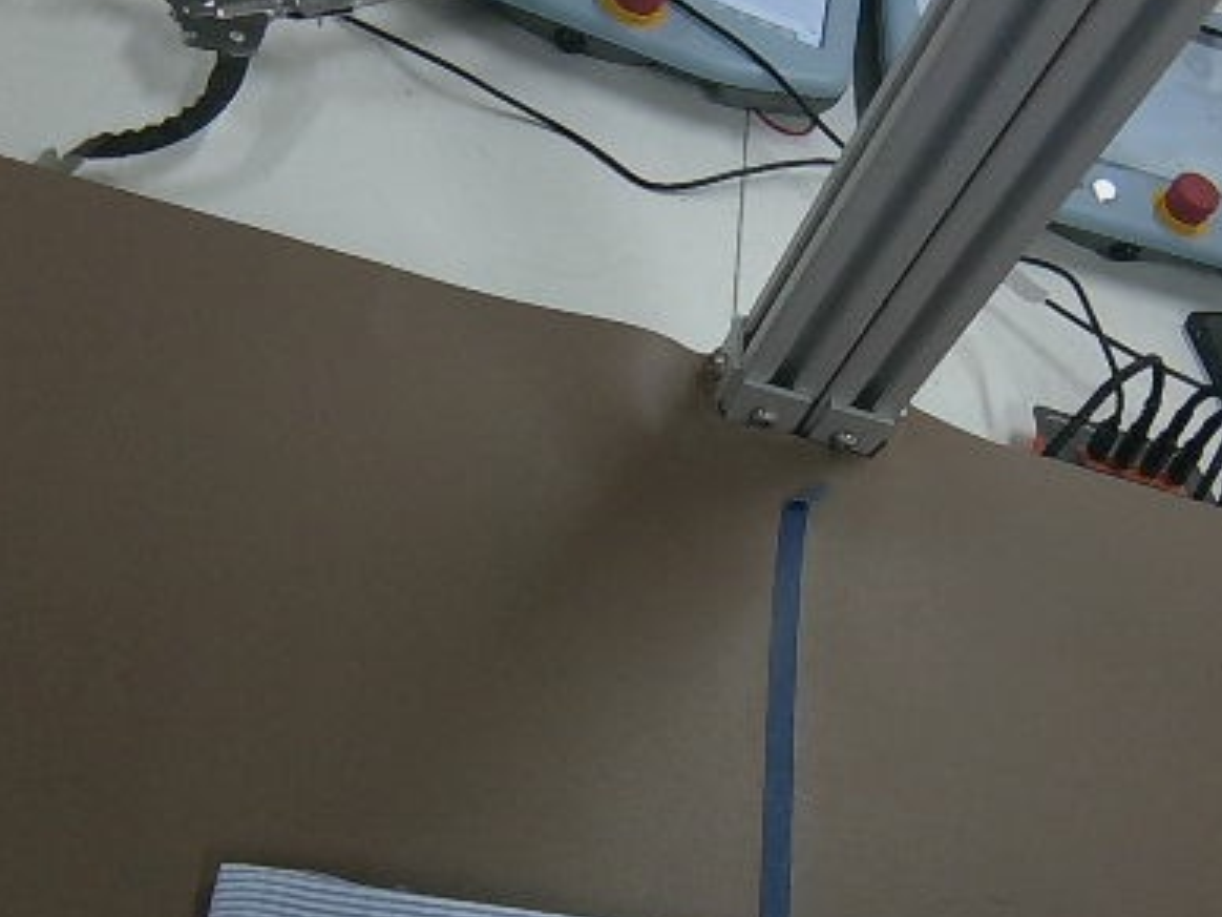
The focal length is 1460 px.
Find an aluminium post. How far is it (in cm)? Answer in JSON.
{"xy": [1009, 118], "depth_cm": 42.8}
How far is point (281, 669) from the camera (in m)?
0.44
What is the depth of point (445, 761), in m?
0.44
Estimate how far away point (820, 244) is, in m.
0.47
